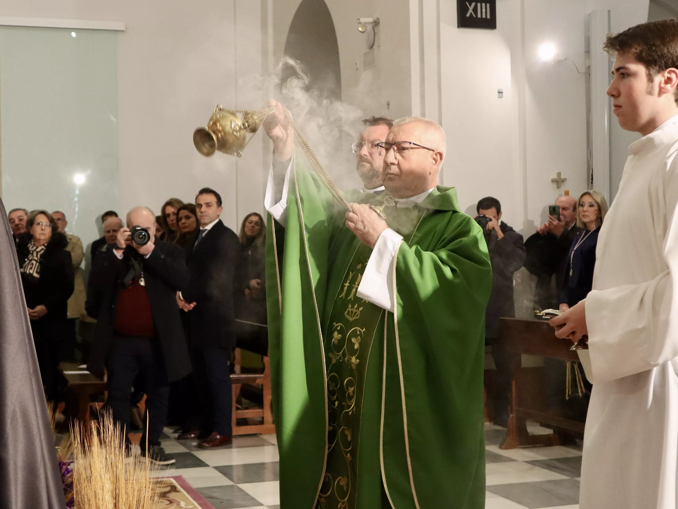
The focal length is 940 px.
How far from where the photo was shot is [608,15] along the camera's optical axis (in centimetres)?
794

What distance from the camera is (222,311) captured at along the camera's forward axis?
22.6 feet

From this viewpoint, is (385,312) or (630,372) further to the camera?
(385,312)

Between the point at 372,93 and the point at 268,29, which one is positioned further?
the point at 268,29

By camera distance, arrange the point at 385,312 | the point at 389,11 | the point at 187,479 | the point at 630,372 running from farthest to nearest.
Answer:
the point at 389,11
the point at 187,479
the point at 385,312
the point at 630,372

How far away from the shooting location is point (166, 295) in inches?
253

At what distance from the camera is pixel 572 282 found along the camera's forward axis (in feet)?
22.2

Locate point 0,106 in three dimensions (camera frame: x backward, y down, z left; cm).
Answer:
(-982, -157, 360)

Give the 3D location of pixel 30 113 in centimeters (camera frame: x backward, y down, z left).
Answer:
(-990, -150, 329)

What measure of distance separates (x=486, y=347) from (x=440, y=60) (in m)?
2.43

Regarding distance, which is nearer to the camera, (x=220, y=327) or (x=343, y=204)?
(x=343, y=204)

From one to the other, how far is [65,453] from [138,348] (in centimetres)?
189

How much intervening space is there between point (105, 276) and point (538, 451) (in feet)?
10.8

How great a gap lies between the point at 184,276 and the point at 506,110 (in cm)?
315

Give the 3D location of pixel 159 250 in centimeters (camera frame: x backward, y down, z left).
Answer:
(-644, -3, 125)

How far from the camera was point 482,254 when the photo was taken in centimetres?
293

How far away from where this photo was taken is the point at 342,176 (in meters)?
4.17

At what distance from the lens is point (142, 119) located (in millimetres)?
10594

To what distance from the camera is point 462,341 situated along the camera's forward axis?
9.44 feet

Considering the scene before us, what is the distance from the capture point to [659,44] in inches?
94.5

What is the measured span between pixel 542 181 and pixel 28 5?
5.95 m

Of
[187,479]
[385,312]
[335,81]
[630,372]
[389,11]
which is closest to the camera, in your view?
[630,372]

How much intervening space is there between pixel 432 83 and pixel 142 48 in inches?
167
